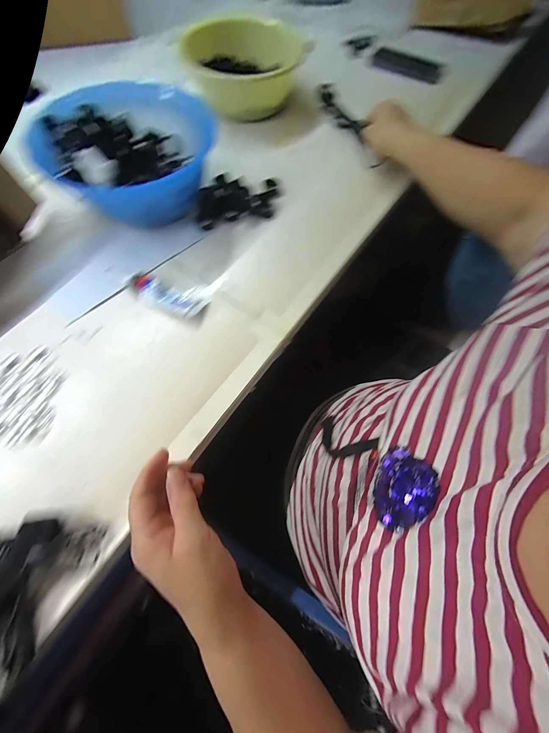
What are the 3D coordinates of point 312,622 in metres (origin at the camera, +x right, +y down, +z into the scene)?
(0.066, 0.447, 0.448)

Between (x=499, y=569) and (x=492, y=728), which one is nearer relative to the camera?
(x=492, y=728)

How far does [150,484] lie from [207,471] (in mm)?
242

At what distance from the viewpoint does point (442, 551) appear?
18.5 centimetres

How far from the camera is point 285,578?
1.461 feet

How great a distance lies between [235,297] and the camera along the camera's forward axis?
36.2 cm

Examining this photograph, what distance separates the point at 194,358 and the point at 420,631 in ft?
1.04

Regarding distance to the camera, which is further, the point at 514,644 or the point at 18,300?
the point at 18,300

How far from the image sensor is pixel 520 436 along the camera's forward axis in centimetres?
18.6

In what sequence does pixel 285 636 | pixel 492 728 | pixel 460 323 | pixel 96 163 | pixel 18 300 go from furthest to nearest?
1. pixel 460 323
2. pixel 18 300
3. pixel 96 163
4. pixel 285 636
5. pixel 492 728

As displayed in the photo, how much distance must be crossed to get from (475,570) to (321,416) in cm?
27.1

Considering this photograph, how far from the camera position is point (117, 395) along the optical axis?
1.035ft

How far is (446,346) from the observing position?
2.282 ft

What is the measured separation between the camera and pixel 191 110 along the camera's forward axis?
37.9 cm

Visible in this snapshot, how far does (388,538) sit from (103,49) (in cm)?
109.9

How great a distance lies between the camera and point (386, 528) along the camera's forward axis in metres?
0.22

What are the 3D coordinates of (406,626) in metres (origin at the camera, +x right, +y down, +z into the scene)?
(0.089, 0.176, 0.174)

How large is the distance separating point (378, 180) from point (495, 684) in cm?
60.3

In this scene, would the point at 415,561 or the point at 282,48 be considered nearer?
the point at 415,561

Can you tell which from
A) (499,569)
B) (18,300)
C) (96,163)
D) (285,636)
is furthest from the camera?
(18,300)

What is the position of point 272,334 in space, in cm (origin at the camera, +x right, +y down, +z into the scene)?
(-0.3, -4.4, 34.5)

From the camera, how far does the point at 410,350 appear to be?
74.7 cm

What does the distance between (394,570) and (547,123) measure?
636mm
